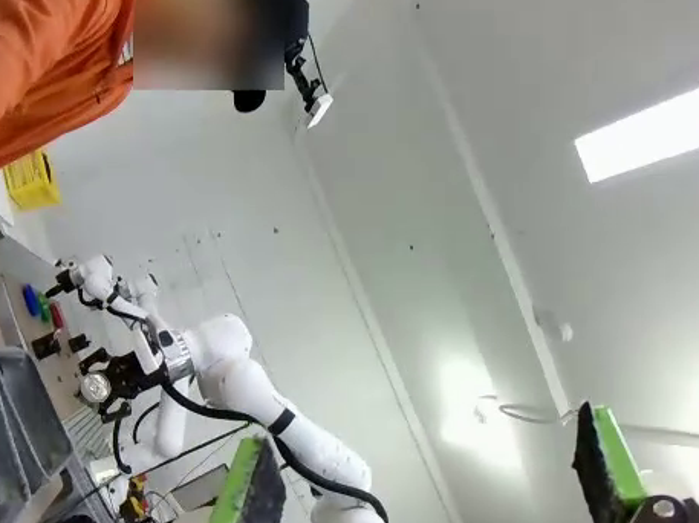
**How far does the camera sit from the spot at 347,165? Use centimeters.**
336.9 cm.

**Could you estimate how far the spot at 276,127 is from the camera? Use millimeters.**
3858 mm.

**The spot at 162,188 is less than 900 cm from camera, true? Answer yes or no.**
Yes.

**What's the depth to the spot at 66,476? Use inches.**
67.4 in.

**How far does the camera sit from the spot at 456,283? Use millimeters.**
2807 mm.

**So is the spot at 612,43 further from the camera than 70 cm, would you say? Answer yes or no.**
Yes.

